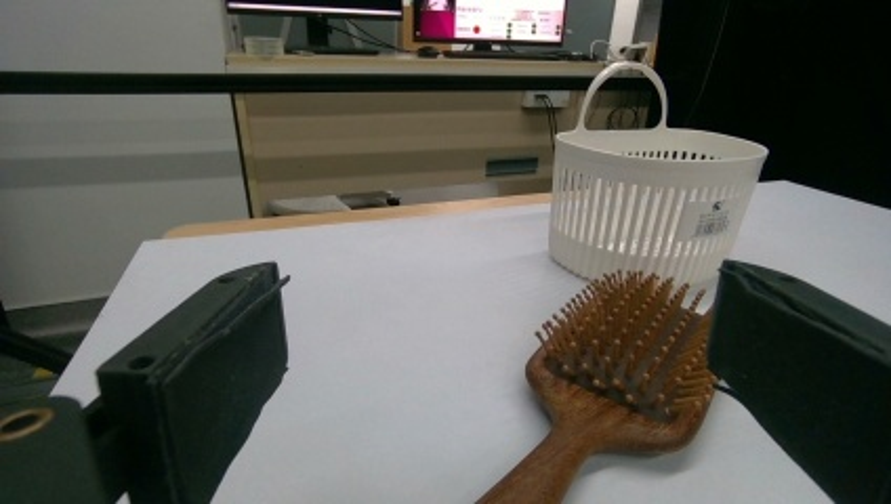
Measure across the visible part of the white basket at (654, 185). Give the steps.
Physical size ≈ 15.6 cm
Opposite edges: (558, 135), (730, 247)
Size in the image = √((730 - 558)² + (247 - 135)²) = 205 px
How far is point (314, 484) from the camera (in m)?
0.185
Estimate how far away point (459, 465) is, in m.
0.195
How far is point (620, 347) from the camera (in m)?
0.227
